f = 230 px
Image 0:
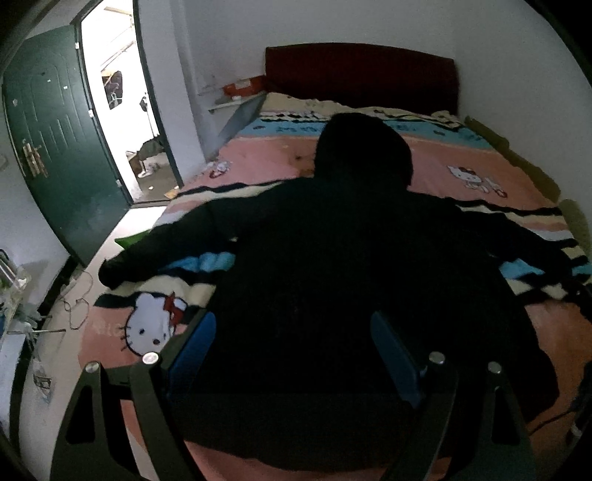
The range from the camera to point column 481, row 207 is 20 inches.
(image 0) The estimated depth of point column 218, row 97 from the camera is 50 inches.
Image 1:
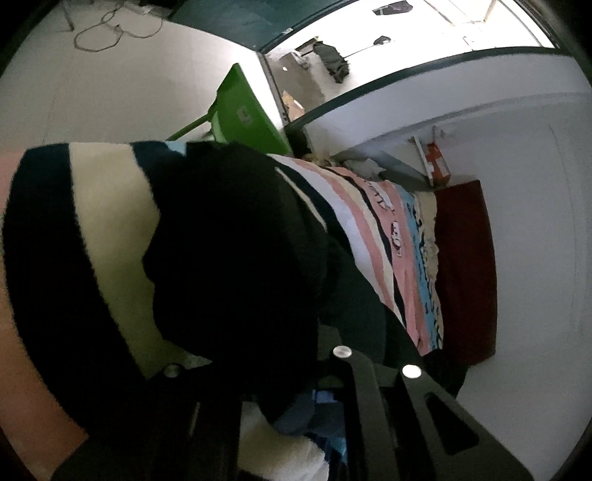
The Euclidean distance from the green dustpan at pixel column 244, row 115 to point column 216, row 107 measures 6 inches.
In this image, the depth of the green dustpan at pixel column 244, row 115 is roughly 16 inches.
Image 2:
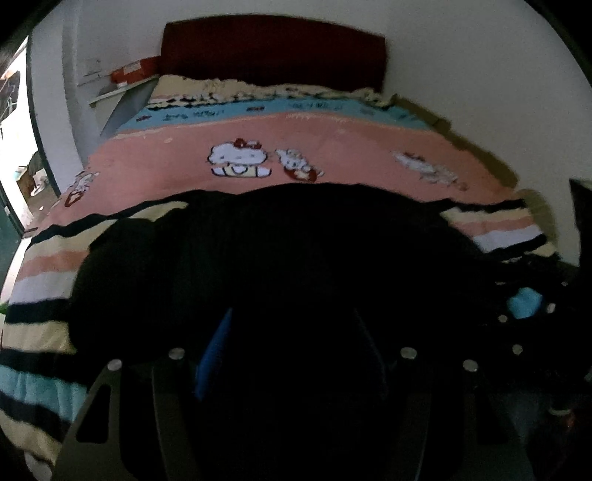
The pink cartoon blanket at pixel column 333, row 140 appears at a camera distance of 24 inches.
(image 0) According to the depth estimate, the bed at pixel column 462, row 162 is 29 inches from the camera.
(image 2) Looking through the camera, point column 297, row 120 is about 28 inches away.
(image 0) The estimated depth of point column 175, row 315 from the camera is 13 inches.
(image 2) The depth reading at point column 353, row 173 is 19 inches.
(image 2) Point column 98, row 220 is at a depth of 11 inches.
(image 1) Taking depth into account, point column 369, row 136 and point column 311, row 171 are 33 inches apart.
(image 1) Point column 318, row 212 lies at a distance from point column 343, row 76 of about 83 inches.
